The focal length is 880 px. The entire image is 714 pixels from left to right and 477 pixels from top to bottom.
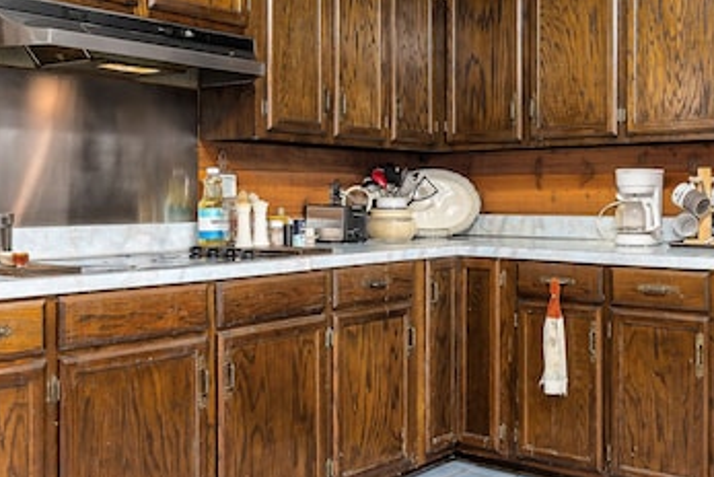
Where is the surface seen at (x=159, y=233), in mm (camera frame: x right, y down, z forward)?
(-771, -23, 3570)

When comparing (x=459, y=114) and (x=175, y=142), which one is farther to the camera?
(x=459, y=114)

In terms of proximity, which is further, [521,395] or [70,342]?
[521,395]

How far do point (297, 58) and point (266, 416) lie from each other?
1492 millimetres

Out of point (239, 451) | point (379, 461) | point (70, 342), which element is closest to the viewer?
point (70, 342)

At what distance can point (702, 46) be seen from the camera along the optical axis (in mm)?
3469

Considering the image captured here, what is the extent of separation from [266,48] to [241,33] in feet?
0.41

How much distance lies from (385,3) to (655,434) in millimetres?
2270

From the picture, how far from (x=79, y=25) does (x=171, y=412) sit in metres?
1.26

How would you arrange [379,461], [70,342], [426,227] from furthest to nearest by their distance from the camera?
[426,227] → [379,461] → [70,342]

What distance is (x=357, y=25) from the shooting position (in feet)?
13.0

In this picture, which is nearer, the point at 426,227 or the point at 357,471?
the point at 357,471

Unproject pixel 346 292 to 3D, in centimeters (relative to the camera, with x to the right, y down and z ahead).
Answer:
(-3, 21, 339)

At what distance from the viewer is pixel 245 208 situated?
12.0 feet

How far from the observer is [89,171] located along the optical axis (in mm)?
3353

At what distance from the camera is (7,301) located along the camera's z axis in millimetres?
2418

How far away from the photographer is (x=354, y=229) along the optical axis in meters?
4.05

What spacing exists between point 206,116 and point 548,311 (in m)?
1.61

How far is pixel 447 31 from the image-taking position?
14.4ft

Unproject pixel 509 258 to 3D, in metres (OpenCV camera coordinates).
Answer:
(0.65, 0.08, 3.70)

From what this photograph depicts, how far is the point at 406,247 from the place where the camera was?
145 inches

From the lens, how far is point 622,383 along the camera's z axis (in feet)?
11.0

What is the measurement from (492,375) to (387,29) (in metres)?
1.67
